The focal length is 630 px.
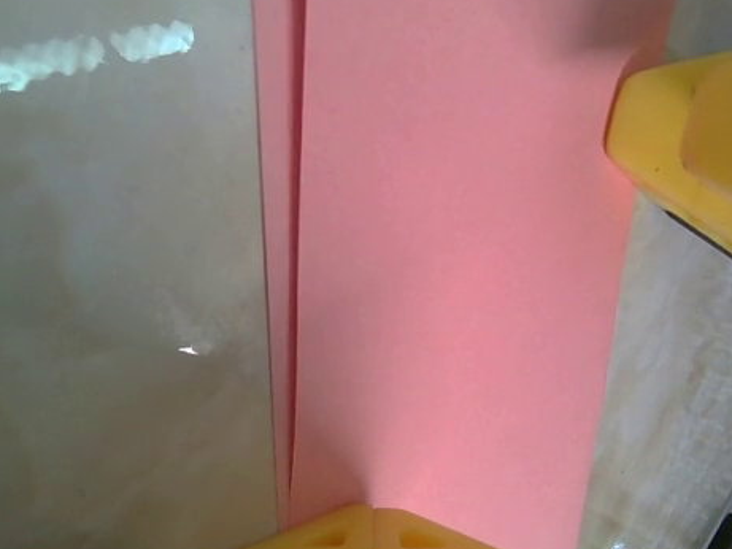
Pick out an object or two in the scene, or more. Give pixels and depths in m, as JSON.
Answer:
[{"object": "paper", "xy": [456, 243], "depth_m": 0.091}]

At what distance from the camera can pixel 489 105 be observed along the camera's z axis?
88mm

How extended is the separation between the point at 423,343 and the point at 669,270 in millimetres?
105

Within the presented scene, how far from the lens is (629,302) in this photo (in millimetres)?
152

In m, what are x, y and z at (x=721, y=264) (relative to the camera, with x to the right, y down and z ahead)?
(0.119, -0.003, 0.208)

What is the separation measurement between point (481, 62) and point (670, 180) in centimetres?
4.9

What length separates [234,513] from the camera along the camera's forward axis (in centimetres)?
7.2

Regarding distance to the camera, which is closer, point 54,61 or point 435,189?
point 54,61

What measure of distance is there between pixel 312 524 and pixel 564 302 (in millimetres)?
69

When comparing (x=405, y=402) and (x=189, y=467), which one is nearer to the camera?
(x=189, y=467)

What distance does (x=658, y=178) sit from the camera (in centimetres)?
11.3

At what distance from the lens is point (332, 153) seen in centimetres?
6.9

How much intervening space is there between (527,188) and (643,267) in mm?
67

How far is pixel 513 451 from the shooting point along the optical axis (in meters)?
0.126

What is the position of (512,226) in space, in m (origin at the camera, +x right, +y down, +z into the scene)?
(0.024, -0.008, 0.101)

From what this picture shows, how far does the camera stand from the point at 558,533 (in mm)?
161

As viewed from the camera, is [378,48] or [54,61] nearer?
[54,61]

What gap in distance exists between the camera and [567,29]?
3.83 inches
